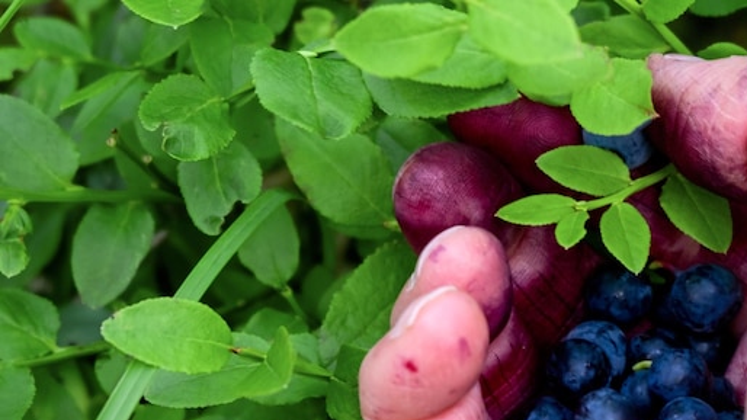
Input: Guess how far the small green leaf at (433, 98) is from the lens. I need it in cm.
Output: approx. 19.0 cm
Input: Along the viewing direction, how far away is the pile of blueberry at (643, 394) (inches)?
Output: approx. 8.1 in
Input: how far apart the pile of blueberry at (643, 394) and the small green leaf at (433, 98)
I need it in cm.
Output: approx. 4.7 cm
